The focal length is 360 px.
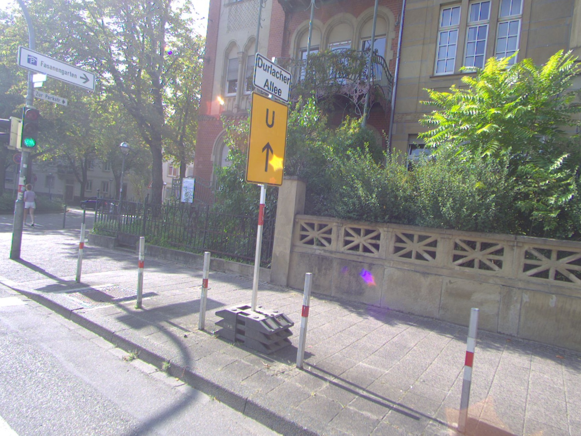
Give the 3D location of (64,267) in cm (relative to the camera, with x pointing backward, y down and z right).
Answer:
(-741, 96, -454)

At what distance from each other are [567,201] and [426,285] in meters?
2.17

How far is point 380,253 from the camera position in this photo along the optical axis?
5.96 metres

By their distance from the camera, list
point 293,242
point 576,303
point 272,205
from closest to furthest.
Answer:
point 576,303 < point 293,242 < point 272,205

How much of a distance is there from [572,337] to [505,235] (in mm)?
1475

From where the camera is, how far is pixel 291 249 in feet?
22.6

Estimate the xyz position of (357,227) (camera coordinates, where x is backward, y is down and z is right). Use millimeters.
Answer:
(-6199, 161, 1179)

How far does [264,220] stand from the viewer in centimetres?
769

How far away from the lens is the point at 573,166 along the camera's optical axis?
5605mm

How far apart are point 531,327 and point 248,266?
4941 mm

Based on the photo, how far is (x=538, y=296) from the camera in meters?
4.71

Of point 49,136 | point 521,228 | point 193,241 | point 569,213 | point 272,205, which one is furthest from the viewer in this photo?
point 49,136

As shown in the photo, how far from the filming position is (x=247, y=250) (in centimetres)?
791

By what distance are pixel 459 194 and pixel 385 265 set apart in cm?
169

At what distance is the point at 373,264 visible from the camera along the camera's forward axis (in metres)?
5.98

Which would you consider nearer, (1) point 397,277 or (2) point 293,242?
(1) point 397,277

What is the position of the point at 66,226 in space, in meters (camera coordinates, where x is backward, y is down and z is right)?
(-17.57, 0.40, -10.64)

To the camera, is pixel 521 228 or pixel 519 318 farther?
pixel 521 228

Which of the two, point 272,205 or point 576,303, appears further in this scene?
point 272,205

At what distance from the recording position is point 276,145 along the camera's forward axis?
13.2 ft

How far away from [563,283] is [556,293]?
81 cm

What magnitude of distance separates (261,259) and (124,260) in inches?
133

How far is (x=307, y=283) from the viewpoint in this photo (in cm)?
664
